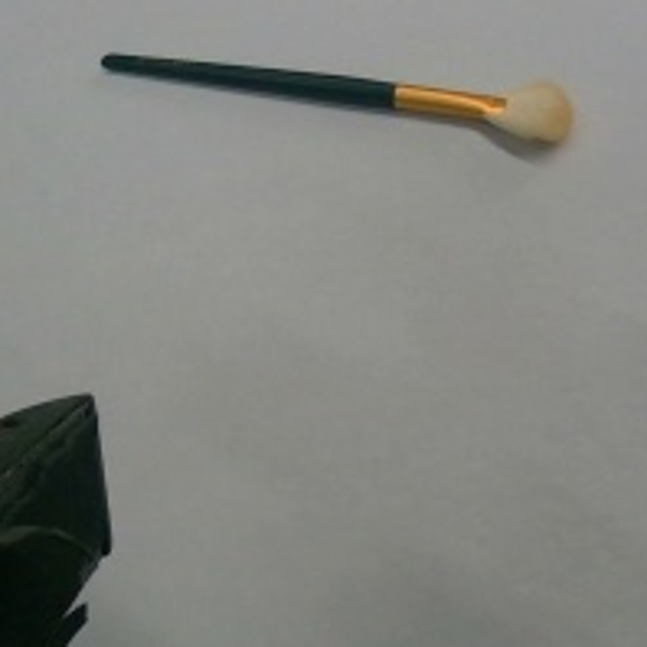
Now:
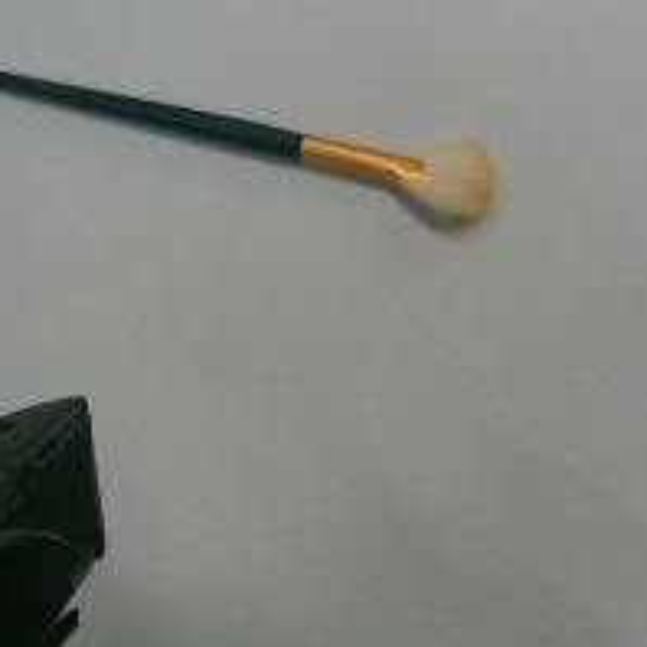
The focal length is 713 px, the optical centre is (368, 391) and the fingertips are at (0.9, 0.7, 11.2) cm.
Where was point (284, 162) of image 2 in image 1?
[378, 111]
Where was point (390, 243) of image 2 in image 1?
[471, 177]
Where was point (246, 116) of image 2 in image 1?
[344, 72]
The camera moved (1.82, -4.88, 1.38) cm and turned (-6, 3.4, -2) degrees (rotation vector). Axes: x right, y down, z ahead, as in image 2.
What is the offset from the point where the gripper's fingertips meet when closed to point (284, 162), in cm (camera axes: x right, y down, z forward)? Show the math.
In image 1: (378, 111)
Lens distortion: small
Corrected for the turn = (378, 111) rotated by (6, -3.4, 2) degrees = (347, 20)
Disparity in y = 20 - 162 = -142 px
Pixels from centre = 20 - 391 = -371 px
Depth = (focal length × move down - pixels from centre × move ahead) / disparity = (713 × (-4.88) - (-371) × 1.38) / (-142) = (-3479.44 - (-511.98)) / (-142) = -2967.46 / (-142) = 20.9 cm
Right of the camera = (x - centre x) × depth / focal length = (284 - 368) × 20.9 / 713 = -2.5 cm
Down from the camera = (y - centre y) × depth / focal length = (162 - 391) × 20.9 / 713 = -6.7 cm
From the fingertips = (right, down, depth) - fingertips = (-2.5, -6.7, 20.9) - (0.9, 0.7, 11.2) = (-3.4, -7.4, 9.7) cm
Between the fingers? no
